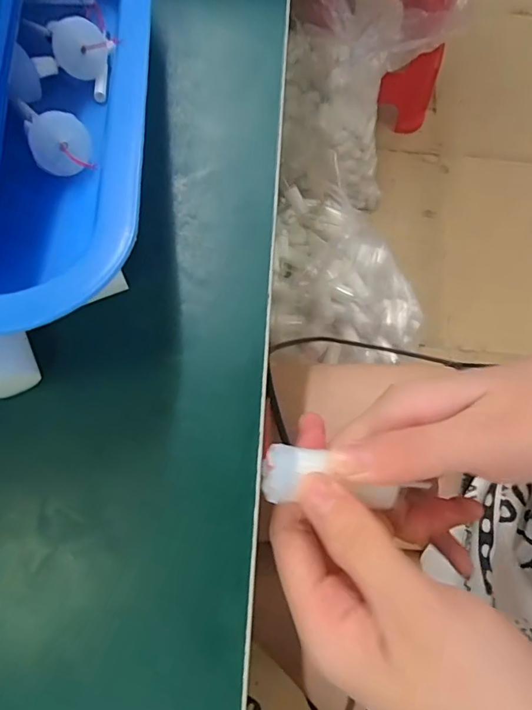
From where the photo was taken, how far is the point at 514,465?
0.544 ft

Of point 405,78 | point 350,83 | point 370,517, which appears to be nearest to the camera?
point 370,517

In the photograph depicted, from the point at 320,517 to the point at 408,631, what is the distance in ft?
0.136

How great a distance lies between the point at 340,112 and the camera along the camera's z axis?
88.2 cm

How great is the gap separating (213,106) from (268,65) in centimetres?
3.8

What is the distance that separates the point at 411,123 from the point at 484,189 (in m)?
0.243

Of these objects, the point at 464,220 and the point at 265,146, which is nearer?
the point at 265,146

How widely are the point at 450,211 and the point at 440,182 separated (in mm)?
79

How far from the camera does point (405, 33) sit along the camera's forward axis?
0.800m

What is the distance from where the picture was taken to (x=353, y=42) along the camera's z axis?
2.560ft

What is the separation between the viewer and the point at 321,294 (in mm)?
603

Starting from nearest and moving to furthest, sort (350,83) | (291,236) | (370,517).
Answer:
(370,517), (291,236), (350,83)

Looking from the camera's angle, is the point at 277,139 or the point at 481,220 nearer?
the point at 277,139

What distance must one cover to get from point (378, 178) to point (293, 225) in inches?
22.13

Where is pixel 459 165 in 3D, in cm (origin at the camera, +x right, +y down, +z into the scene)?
(46.1, -45.1, 111.4)

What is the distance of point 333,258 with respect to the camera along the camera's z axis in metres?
0.637

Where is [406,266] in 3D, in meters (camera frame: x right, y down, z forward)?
(0.298, -0.188, 0.995)

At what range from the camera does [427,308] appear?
3.231ft

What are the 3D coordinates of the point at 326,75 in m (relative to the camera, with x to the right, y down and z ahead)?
(0.110, -0.511, 0.856)

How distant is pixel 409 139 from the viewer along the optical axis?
3.721 ft

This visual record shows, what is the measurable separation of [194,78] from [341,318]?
0.411 meters

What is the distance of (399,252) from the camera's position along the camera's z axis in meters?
1.001

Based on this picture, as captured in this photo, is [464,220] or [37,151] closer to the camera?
[37,151]
